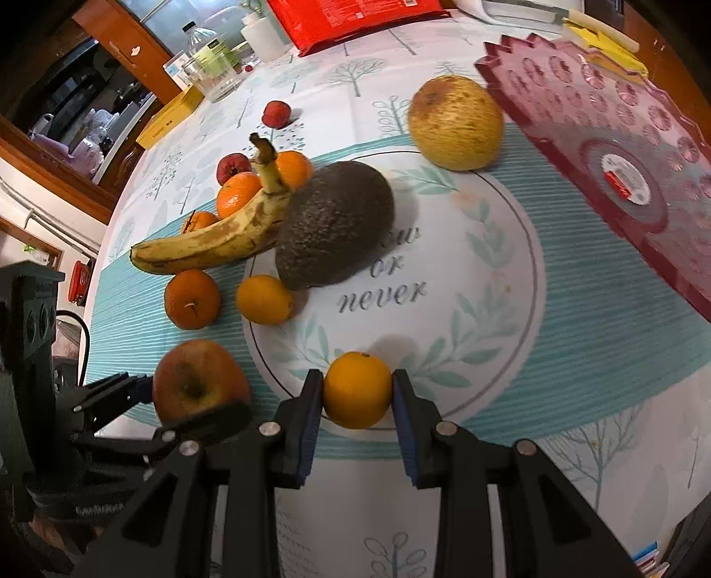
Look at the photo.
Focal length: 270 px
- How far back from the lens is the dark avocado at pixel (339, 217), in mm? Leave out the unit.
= 129
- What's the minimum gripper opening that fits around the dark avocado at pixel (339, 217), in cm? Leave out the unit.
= 5.5
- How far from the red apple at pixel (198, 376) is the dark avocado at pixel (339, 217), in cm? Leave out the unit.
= 11.2
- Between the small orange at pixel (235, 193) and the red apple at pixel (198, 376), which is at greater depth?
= small orange
